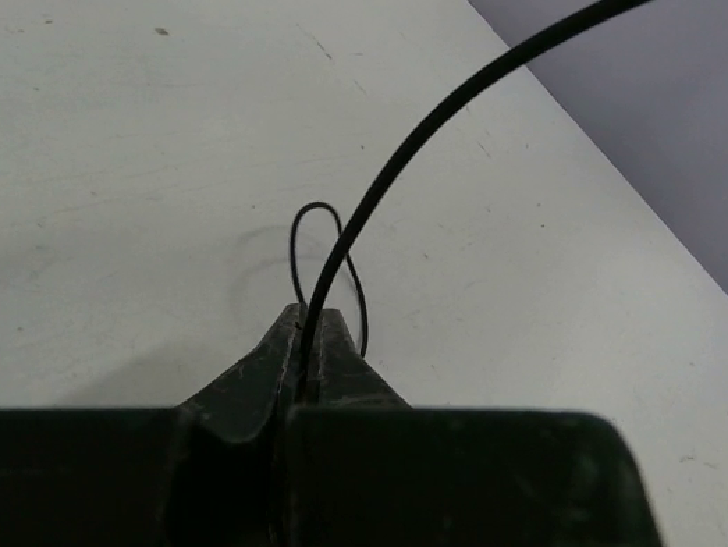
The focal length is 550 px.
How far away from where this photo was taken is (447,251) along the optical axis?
306 mm

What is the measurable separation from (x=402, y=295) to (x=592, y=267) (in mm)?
186

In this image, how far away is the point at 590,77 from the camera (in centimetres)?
57.2

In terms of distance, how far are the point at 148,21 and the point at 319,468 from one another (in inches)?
11.80

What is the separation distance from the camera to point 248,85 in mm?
289

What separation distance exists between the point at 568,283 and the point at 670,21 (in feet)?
1.08

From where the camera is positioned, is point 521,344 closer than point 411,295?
No

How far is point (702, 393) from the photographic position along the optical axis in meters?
0.38

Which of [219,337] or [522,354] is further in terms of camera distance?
[522,354]

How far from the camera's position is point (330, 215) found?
0.884 feet

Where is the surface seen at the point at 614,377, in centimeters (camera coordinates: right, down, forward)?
(14.6, 6.1, 32.9)

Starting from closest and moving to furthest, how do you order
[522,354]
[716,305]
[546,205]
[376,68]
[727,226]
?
[522,354] → [376,68] → [546,205] → [716,305] → [727,226]

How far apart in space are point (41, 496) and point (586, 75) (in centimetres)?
63.6

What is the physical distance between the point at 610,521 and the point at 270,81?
30.3cm

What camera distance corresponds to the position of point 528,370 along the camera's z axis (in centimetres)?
28.8

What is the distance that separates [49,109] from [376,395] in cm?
19.9

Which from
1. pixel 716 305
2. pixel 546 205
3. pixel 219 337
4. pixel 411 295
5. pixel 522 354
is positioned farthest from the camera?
pixel 716 305

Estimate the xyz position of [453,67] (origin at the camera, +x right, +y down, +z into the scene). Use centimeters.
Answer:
(7.3, -16.9, 44.7)

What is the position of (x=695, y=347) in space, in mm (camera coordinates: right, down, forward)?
(239, 53, 406)

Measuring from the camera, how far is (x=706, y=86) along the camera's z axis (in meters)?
0.52

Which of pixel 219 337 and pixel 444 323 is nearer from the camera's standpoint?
pixel 219 337

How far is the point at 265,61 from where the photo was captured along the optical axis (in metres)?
0.31

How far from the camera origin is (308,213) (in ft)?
0.86
